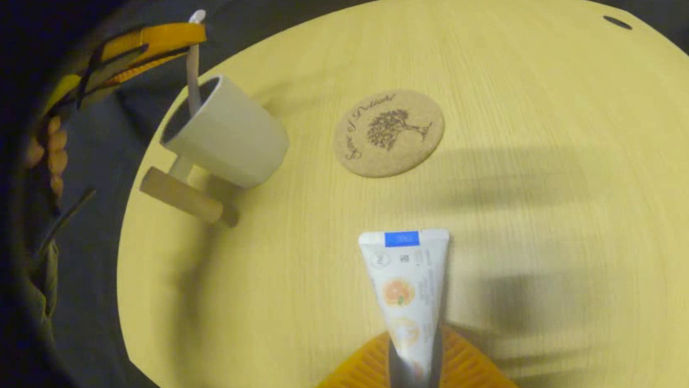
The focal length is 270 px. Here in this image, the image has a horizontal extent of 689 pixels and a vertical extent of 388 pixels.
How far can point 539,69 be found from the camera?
0.181m

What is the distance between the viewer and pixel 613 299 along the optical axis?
88 mm

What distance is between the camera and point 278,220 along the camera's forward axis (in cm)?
22.0

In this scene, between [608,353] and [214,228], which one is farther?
[214,228]

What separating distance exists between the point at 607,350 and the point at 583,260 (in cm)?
6.9

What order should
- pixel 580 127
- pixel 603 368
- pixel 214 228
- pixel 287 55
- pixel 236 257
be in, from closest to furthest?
pixel 603 368 < pixel 580 127 < pixel 236 257 < pixel 214 228 < pixel 287 55

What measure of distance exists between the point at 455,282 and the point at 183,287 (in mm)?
281

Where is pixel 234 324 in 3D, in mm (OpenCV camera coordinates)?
(-104, 119, 201)

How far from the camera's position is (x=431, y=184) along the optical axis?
17.5 cm

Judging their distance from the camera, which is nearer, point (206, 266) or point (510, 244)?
point (510, 244)

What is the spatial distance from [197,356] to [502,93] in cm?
40.5

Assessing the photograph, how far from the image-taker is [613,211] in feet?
0.362

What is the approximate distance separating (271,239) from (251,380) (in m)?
0.142

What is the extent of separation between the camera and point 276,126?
24.2cm

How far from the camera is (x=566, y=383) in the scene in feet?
0.259

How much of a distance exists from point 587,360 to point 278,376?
0.221 m

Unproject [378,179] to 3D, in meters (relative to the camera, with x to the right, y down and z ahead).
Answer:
(0.024, -0.013, 0.194)

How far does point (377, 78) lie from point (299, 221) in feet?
0.560

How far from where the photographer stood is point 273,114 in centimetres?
29.5

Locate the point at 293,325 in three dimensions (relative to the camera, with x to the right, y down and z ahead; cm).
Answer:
(-4.2, 10.4, 17.6)

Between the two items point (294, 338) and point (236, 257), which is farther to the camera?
point (236, 257)

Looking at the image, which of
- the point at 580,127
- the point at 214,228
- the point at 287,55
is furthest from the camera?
the point at 287,55

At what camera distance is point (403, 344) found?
10.9 cm
